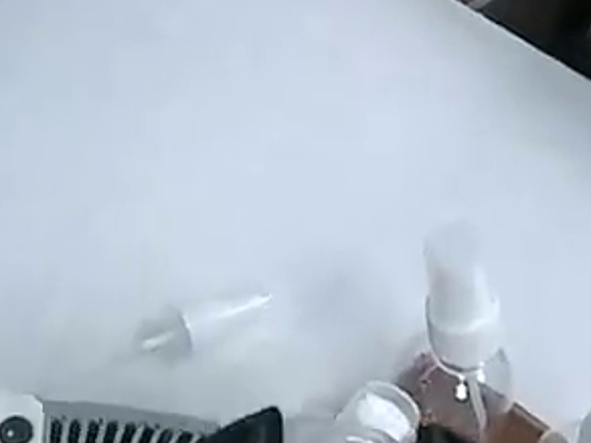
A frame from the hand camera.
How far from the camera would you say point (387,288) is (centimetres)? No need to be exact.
That's 40 cm.

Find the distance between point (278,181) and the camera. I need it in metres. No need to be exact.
Maybe 0.44 m.

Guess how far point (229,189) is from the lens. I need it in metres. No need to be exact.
It's roughly 0.44 m from the lens.

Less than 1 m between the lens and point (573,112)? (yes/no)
Yes

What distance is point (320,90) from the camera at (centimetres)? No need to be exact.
I'd say 48 cm.

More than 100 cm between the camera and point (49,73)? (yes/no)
No

